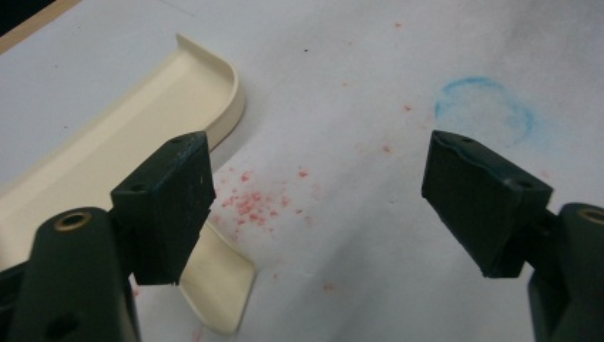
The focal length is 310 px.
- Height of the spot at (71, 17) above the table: 0.000 meters
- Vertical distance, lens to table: 0.141 meters
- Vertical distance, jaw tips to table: 0.051 meters
